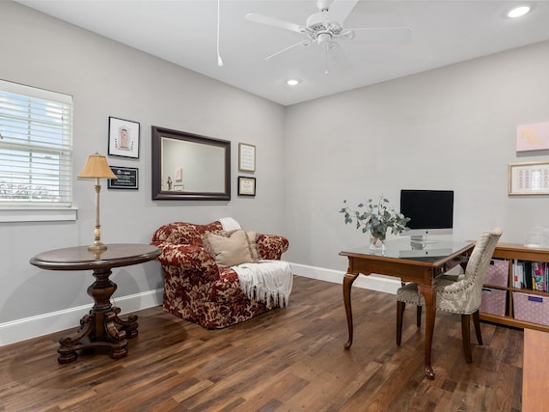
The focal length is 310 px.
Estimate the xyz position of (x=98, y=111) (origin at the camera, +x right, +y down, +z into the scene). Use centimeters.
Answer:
(-169, -91, 304)

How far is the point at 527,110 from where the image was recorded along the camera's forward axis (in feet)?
10.0

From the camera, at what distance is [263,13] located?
2.59m

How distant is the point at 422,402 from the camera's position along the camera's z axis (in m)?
1.79

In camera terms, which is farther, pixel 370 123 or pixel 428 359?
pixel 370 123

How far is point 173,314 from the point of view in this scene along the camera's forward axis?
323 centimetres

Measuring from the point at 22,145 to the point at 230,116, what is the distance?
2.34 m

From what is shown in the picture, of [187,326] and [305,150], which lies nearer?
[187,326]

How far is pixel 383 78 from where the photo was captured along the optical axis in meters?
3.93

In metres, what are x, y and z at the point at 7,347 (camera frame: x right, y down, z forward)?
(-2.09, 1.11, 2.49)

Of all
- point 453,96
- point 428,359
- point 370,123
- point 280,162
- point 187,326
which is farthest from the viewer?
point 280,162

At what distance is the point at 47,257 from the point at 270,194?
317cm

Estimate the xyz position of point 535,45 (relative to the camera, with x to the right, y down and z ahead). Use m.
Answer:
(2.59, -1.59, 3.01)

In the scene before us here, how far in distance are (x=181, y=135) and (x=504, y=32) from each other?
3.42 m

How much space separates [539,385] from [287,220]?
171 inches

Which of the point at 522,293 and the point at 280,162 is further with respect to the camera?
the point at 280,162

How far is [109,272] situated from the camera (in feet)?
7.94

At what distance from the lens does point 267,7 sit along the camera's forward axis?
2.51 m

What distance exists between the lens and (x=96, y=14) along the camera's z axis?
2.71 m

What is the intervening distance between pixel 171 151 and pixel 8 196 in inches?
59.8

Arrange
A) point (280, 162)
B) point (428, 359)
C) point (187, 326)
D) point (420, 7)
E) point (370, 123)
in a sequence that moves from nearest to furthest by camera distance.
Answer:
point (428, 359), point (420, 7), point (187, 326), point (370, 123), point (280, 162)

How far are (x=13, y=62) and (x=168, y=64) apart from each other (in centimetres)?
143

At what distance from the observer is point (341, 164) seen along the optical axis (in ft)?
14.7
